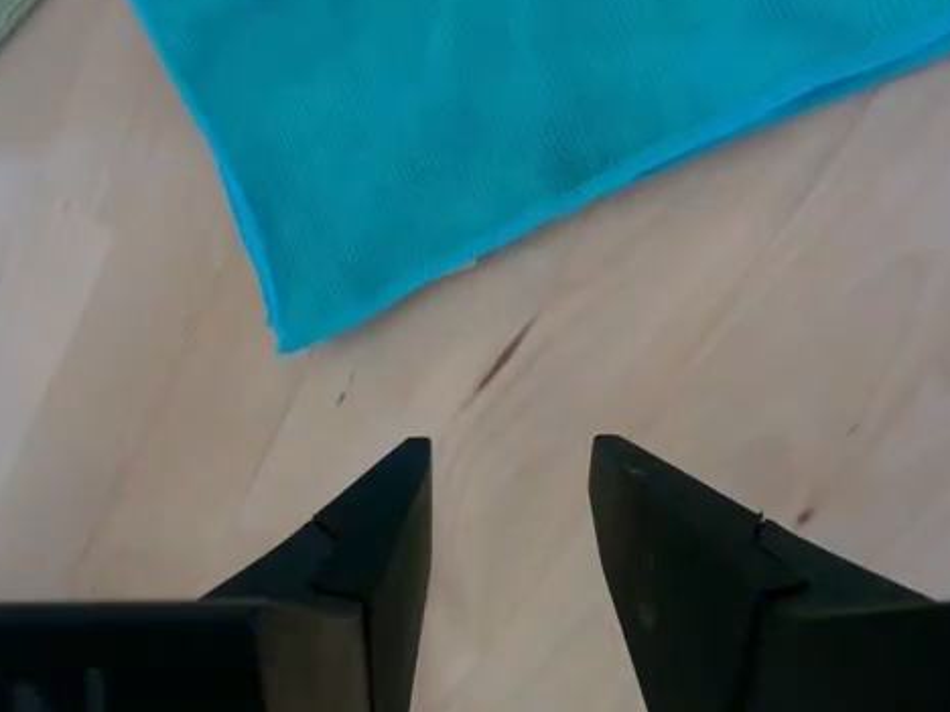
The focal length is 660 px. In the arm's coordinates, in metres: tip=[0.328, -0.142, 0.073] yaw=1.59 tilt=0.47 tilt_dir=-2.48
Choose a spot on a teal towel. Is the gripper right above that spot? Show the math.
Teal towel: at (425, 116)
Spot straight below the gripper: (564, 431)
Error right in the image ≈ -0.037 m
Error up in the image ≈ 0.089 m
Image right, in the arm's axes = (cos(yaw), sin(yaw)) = (cos(1.59), sin(1.59)) = (-0.019, 1.000)
Image up, in the arm's axes = (-sin(yaw), cos(yaw)) = (-1.000, -0.019)
Move = error right × image right + error up × image up = -0.037 × (-0.019, 1.000) + 0.089 × (-1.000, -0.019) = (-0.088, -0.039) m
Target = tip + move = (0.328, -0.142) + (-0.088, -0.039) = (0.240, -0.181) m
Length of the move = √((-0.088)² + (-0.039)²) = 0.096 m
Lined up (within 0.02 m)? 0.096 ≥ 0.02, so no
